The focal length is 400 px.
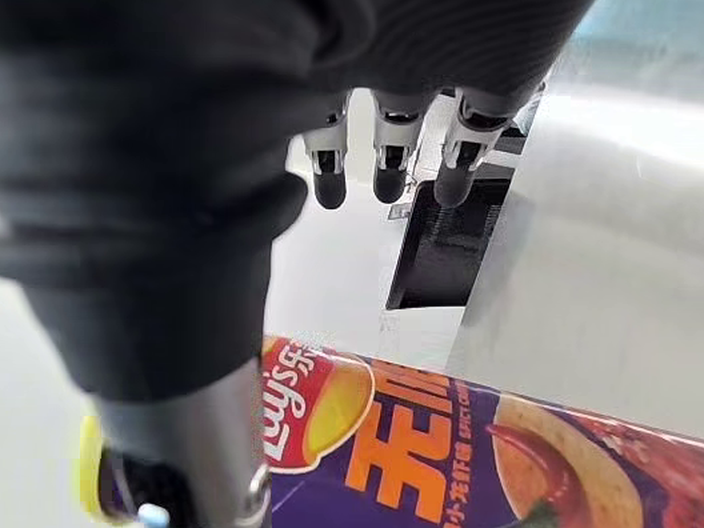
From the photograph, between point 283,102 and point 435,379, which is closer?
point 283,102

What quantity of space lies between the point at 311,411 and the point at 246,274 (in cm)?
5.9

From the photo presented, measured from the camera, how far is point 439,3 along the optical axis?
2.55 inches

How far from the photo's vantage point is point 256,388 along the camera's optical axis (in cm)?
7.3

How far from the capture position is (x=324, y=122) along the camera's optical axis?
0.065 metres

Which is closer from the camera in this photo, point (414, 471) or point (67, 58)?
point (67, 58)

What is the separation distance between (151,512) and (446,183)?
0.170 meters

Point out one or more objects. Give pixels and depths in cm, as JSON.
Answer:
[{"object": "can", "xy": [510, 479], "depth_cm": 10.1}]

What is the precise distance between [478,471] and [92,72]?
0.365 feet

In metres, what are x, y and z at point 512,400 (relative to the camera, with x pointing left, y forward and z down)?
(-0.046, 0.119, 0.040)

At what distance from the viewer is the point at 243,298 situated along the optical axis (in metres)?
0.062

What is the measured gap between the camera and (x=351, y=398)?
11.0cm

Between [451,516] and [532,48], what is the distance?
0.102m

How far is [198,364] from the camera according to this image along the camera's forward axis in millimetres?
62

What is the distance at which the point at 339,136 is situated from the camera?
16.9cm

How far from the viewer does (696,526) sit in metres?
0.097

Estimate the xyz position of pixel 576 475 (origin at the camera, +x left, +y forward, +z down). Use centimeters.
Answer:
(-5.6, 10.2, 5.3)

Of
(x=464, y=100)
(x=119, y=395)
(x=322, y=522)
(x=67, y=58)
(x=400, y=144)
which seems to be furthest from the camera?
(x=400, y=144)
